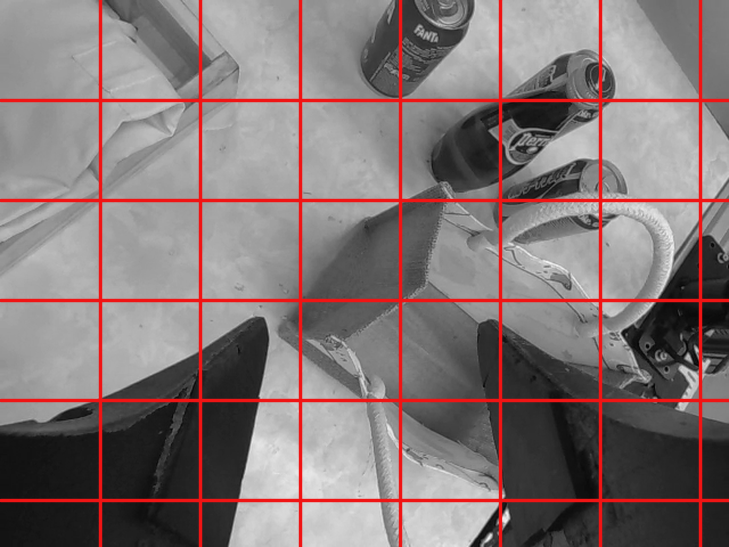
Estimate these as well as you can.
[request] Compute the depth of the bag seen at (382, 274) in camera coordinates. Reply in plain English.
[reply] 317 mm, roughly.
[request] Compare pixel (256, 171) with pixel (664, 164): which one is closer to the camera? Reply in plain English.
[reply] It looks like pixel (256, 171) is nearer.
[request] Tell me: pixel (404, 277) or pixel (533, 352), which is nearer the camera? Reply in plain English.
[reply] Pixel (533, 352) is in front.
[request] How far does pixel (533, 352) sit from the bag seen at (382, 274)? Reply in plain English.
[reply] About 209 mm.
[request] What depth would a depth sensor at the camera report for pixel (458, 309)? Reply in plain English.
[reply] About 448 mm.
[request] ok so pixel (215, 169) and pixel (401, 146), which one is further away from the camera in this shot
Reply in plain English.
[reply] The more distant is pixel (401, 146).
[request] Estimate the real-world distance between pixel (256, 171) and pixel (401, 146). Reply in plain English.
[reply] I'd say 147 mm.
